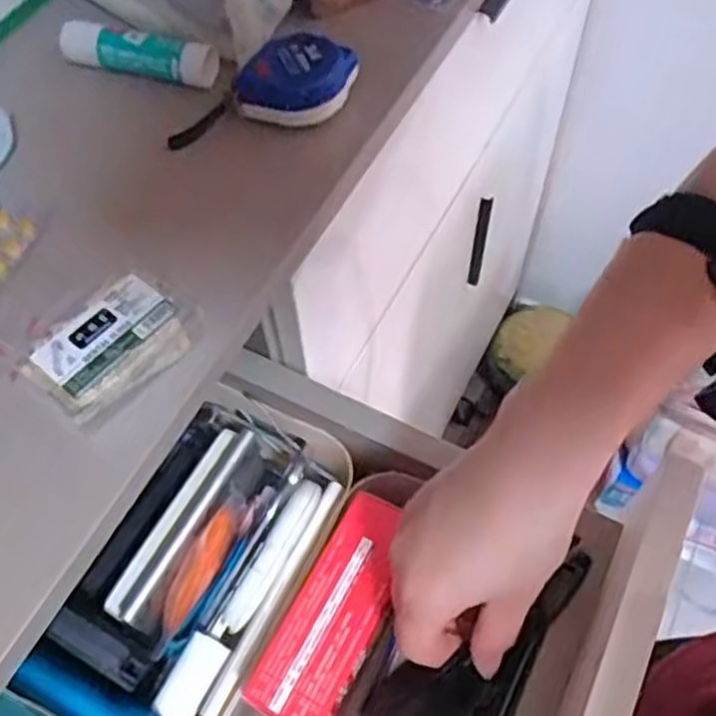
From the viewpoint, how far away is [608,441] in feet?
1.06

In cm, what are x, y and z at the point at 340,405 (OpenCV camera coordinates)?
(-1.0, 2.8, 44.9)

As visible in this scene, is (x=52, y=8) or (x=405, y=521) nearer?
(x=405, y=521)

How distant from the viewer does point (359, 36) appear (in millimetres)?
492

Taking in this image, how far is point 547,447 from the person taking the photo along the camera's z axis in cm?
32.8

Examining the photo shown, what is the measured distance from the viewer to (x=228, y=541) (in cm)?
43.5

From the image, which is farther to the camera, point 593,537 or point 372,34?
point 372,34

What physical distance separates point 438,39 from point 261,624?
0.39 m

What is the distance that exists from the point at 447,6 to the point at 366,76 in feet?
0.25

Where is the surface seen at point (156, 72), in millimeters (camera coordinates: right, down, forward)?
(-120, -170, 454)

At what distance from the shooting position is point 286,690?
37.7cm

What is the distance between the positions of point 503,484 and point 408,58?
312 millimetres

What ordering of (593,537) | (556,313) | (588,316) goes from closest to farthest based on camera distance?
(588,316) < (593,537) < (556,313)

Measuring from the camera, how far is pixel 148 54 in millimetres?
453

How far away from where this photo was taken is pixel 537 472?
0.33m

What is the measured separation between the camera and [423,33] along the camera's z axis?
510 mm

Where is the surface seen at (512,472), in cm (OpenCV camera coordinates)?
(6.6, 4.9, 32.8)

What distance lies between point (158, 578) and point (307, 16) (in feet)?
1.17

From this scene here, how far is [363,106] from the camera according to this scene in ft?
1.61

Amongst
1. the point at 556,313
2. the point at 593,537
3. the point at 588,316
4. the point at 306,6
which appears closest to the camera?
the point at 588,316

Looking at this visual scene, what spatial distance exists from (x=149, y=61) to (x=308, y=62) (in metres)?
0.10

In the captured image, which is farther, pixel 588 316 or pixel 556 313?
pixel 556 313

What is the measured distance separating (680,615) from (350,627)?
104.6 centimetres
